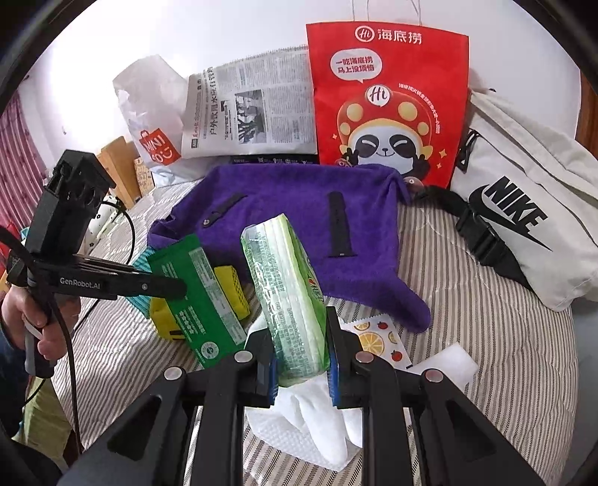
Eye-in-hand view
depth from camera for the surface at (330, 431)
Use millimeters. 118 millimeters
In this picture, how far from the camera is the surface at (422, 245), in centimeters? 27.0 centimeters
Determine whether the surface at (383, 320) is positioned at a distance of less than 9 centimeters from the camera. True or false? False
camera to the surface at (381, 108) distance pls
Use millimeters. 268 millimeters
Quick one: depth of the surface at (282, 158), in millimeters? 405 millimeters
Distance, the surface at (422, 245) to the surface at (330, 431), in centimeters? 24.1 centimeters
